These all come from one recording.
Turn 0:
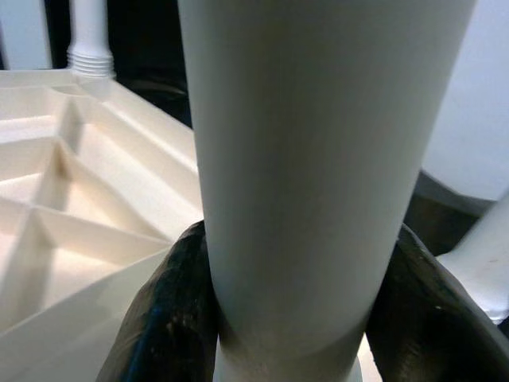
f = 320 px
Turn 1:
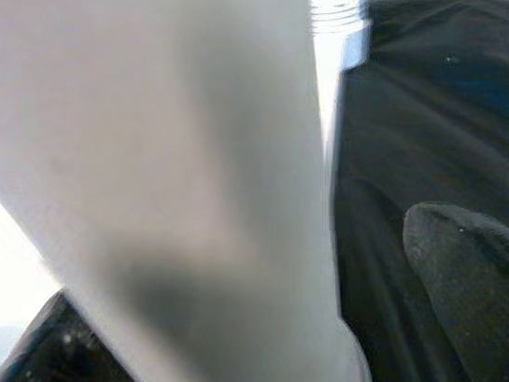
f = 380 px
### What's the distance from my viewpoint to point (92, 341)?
Point (92, 341) sits about 7.0 cm away.

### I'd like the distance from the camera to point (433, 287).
Point (433, 287) sits about 8.0 cm away.

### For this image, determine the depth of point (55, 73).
That's 9.7 cm.

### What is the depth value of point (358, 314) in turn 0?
Maybe 6.3 cm.

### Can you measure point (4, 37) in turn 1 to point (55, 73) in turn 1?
1.6 cm

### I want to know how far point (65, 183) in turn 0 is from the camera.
It's 27.6 cm away.

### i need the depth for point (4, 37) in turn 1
I'd estimate 9.7 cm.

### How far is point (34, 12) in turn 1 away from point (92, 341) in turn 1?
Approximately 8.4 cm.

